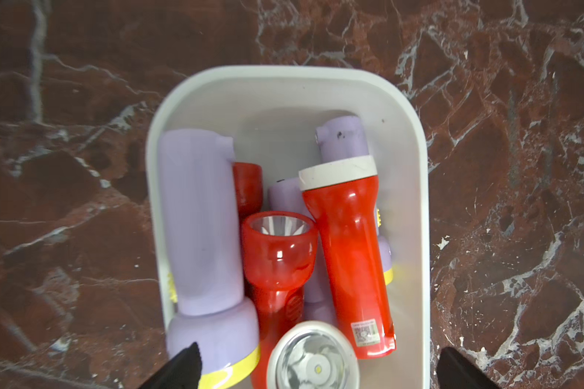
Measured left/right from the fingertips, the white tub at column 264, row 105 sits 3.7 cm to the left.
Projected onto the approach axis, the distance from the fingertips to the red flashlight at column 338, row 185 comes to 6.6 cm.
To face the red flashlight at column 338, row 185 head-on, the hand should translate 1.1 cm to the right and 4.3 cm up.
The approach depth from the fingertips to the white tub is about 12.2 cm.
